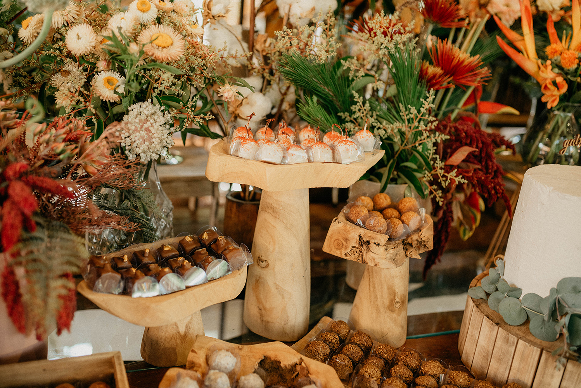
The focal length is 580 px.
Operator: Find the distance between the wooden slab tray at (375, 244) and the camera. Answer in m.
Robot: 0.742 m
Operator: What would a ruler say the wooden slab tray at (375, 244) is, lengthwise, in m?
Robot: 0.140 m
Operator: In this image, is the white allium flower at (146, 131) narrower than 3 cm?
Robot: no
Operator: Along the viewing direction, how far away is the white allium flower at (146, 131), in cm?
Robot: 75.1 cm
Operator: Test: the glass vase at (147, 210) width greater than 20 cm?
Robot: no
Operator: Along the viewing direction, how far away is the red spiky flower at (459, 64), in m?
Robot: 0.869 m
